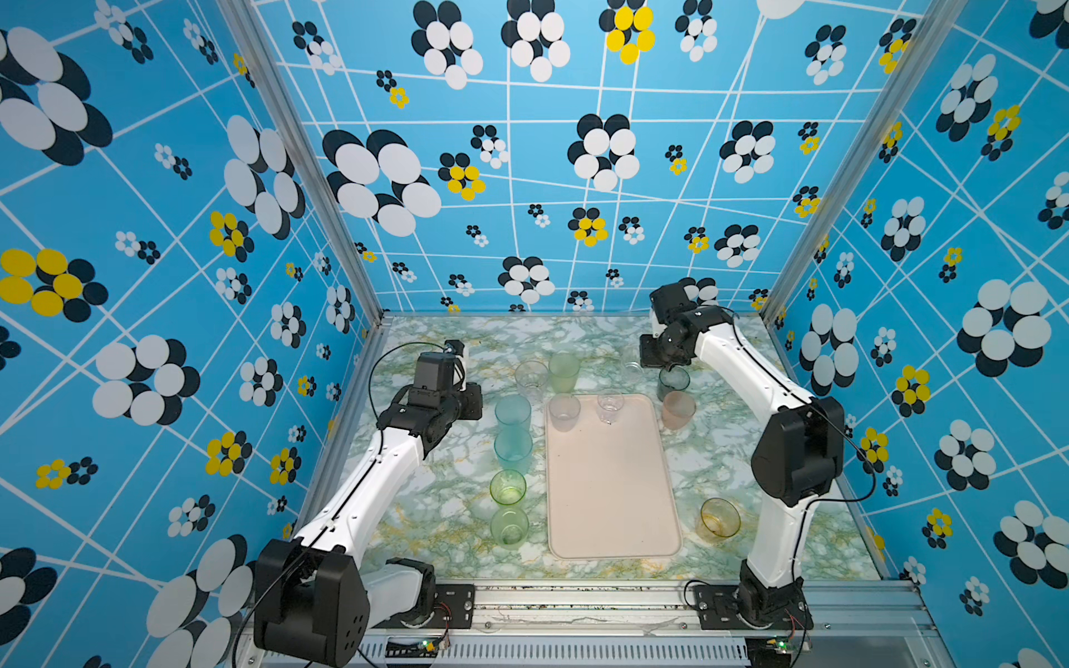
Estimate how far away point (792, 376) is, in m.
1.14
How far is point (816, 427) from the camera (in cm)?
54.3
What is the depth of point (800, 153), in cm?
89.3
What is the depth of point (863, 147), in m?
0.86
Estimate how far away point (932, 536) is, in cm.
74.3
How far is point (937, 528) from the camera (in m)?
0.73
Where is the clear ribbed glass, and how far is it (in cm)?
(608, 402), 99.5 cm
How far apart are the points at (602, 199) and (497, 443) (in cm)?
62.3
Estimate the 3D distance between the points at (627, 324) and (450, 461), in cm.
63.6
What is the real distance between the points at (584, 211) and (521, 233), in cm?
17.3
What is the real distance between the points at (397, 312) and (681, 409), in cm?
87.4
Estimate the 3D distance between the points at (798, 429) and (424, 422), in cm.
48.6
